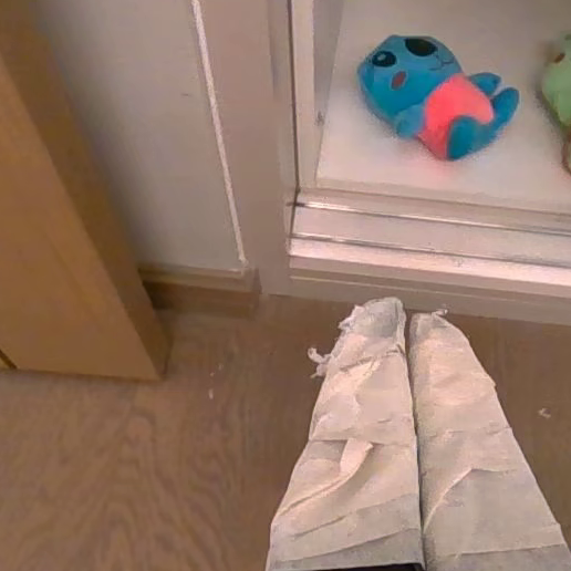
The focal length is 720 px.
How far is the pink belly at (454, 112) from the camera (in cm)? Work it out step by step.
True span ~ 8.3 cm
Opposite edges: (424, 144), (478, 89)
Span in the image = sqrt((478 - 424)**2 + (144 - 89)**2) = 77 px
Depth = focal length * true span / span in the image = 720 * 8.3 / 77 = 77.6 cm
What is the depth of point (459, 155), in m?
0.79
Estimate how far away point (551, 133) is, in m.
0.85
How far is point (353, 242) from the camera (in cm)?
80.7
